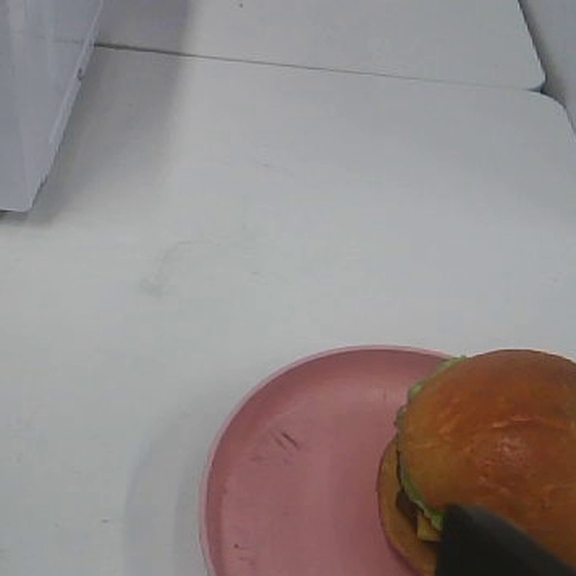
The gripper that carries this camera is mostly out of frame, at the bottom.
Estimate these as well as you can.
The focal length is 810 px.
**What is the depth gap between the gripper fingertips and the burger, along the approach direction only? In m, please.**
0.185 m

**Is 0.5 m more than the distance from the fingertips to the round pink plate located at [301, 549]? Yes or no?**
Yes

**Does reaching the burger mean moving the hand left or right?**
Right

